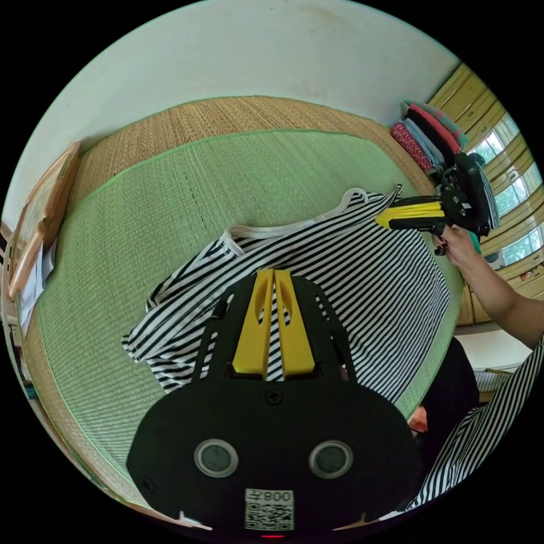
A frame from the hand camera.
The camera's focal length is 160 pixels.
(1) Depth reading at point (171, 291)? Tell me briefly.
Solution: 14.7 cm from the camera.
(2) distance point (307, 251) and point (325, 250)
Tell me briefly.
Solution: roughly 2.8 cm
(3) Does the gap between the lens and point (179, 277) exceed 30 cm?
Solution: no
